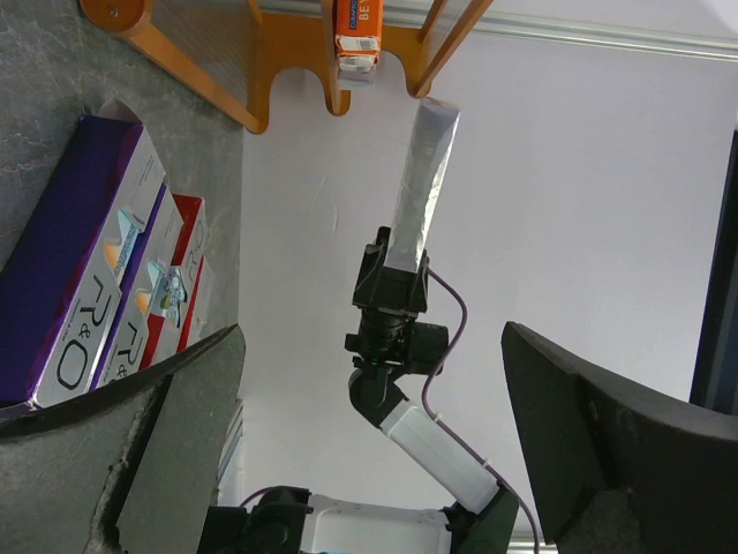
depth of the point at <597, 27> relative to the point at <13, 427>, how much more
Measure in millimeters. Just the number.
720
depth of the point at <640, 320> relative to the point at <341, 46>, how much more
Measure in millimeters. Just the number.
576
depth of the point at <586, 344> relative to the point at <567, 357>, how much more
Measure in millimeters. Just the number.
813
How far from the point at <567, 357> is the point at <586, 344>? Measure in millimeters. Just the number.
908
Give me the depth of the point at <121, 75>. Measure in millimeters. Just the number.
342
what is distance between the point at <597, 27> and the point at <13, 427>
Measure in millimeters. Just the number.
969
